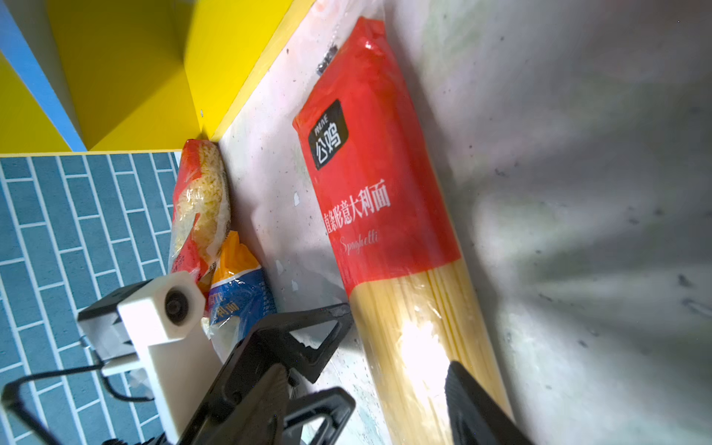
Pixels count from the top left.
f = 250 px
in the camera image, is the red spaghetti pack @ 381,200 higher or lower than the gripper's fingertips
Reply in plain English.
In the camera image, the red spaghetti pack @ 381,200 appears higher than the gripper's fingertips.
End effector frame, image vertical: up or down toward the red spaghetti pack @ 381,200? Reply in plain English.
Move the hand up.
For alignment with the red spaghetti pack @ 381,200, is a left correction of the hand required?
no
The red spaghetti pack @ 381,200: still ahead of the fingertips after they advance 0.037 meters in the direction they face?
yes
